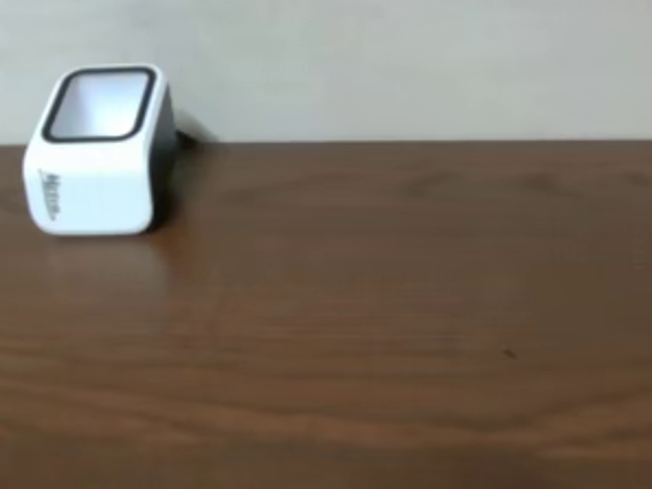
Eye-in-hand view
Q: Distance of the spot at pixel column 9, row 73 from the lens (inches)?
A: Roughly 23.6 in from the viewpoint.
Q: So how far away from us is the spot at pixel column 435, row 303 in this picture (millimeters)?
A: Approximately 404 mm.
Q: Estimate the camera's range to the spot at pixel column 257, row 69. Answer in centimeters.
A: The spot at pixel column 257, row 69 sits about 57.5 cm away.
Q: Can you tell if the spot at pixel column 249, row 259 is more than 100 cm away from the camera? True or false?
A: false
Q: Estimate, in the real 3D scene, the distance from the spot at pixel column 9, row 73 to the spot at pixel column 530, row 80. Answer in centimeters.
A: That's roughly 43.0 cm.
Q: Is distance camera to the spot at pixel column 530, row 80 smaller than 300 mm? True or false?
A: false
